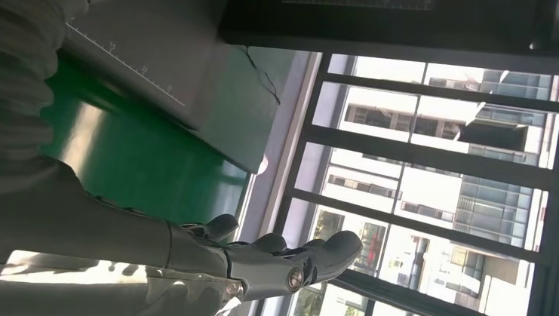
The depth of pixel (x=536, y=11) is 353 mm.
Pixel (x=51, y=115) appears at a camera distance of 380 mm.
The distance from the camera to pixel (x=516, y=12) comes out to 359 mm.
Measured from the camera, the farther of pixel (x=404, y=1) and pixel (x=525, y=32) is pixel (x=404, y=1).
Pixel (x=123, y=200) sits 509 mm from the camera.
The z-distance from the camera to pixel (x=469, y=29) is 373 mm.
